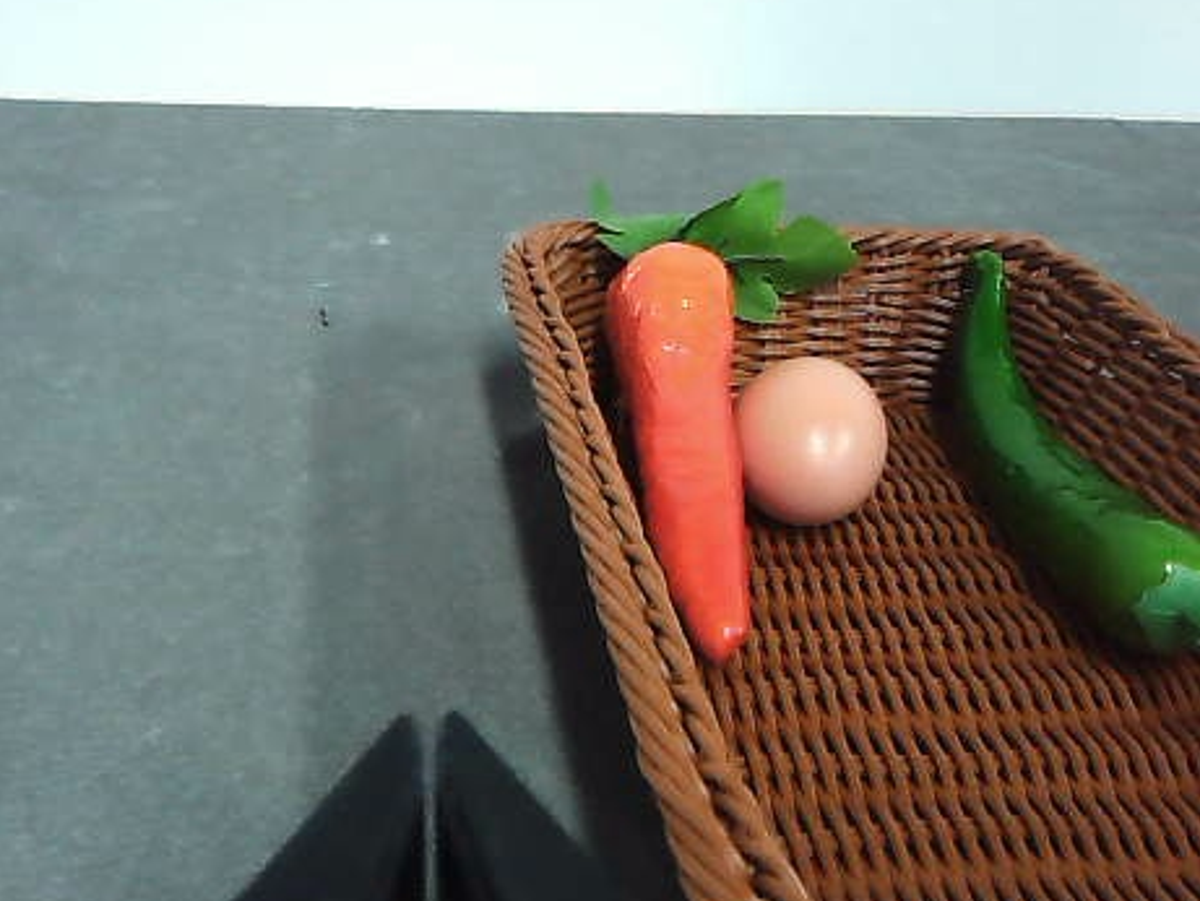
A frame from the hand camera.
object width the pale pink egg (inches) = 1.6
farther object (the basket | the red-orange carrot) = red-orange carrot
the pale pink egg distance from viewpoint (inches) = 13.0
d(the red-orange carrot @ (667, 298), the basket @ (951, 818)) (inches) = 6.4
the red-orange carrot span across (inches) = 1.1
